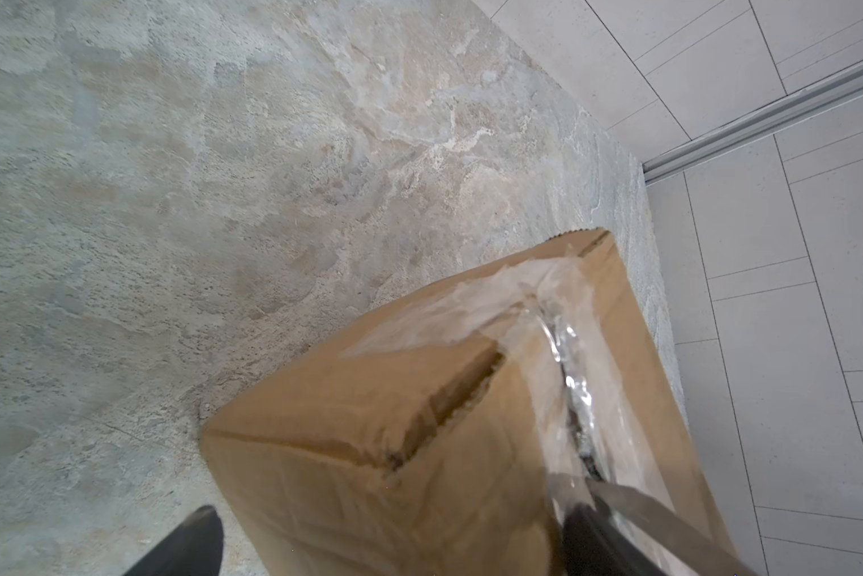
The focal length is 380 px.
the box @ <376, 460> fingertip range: 33 millimeters
